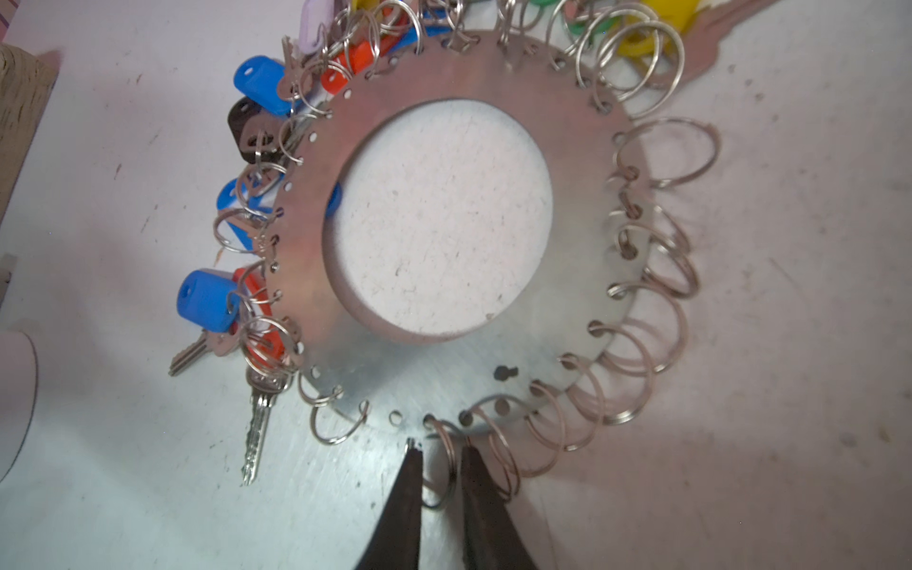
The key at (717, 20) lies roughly 15.4 cm from the fingertips.
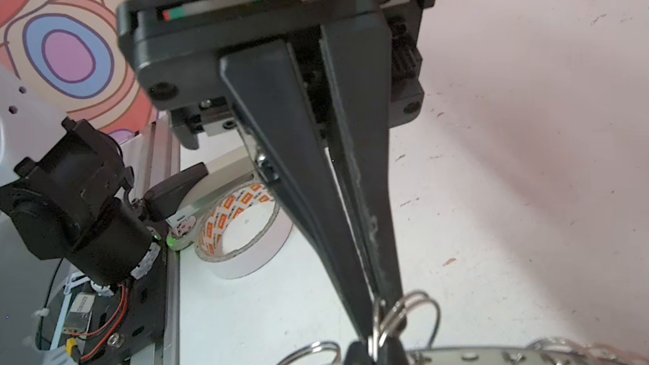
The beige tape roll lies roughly 32.9 cm from the fingertips.
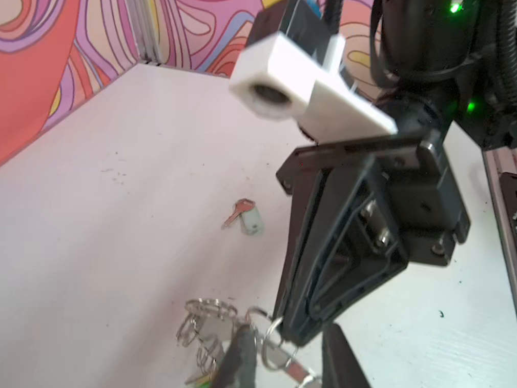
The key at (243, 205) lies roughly 37.7 cm from the fingertips.
